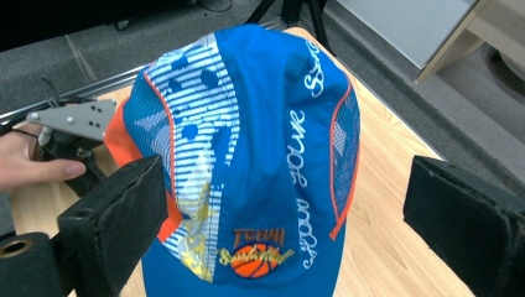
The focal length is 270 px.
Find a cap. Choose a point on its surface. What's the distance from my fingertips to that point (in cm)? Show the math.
Where the fingertips would meet: at (283, 168), depth ≈ 11.2 cm
Cap: at (239, 108), depth ≈ 14.6 cm
Ahead = object depth - fingertip depth = 14.6 - 11.2 = 3.4 cm
Right of the fingertips ≈ -2.1 cm
Down from the fingertips ≈ -3.0 cm
Total distance = √(ahead² + right² + down²) = √(3.4² + (-2.1)² + (-3.0)²) = 5.0 cm
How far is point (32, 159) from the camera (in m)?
0.305
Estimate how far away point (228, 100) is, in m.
0.148
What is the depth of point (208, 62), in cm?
14.5
